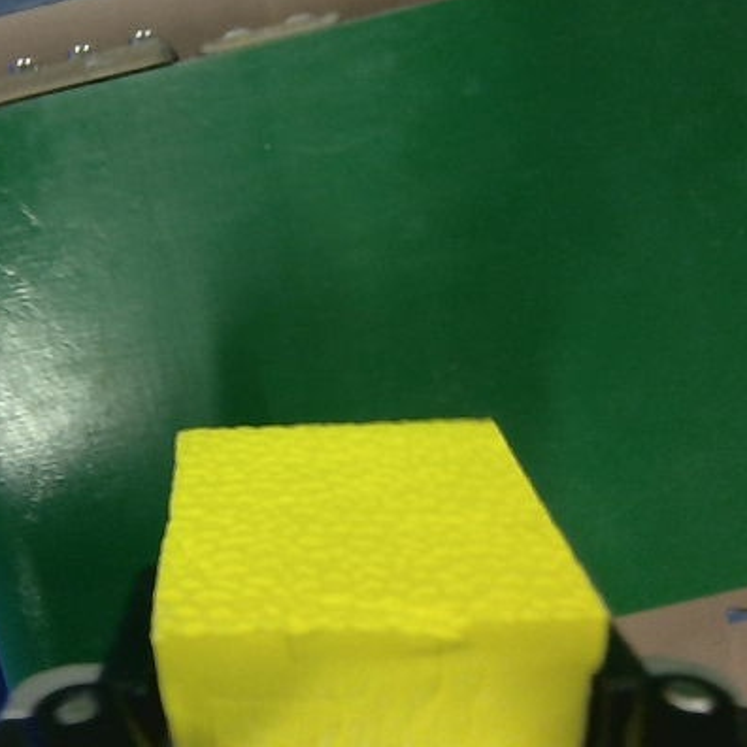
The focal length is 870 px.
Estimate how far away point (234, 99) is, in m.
0.194
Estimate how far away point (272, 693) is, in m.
0.126
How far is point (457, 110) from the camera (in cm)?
19.5
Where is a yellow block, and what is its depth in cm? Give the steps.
Position in the image: (374, 585)
Opposite edges: (157, 583), (589, 583)
Span in the image = 589 - 157 = 432 px
Real span ≈ 6.4 cm
Depth = focal length * real span / span in the image = 870 * 6.4 / 432 = 12.9 cm
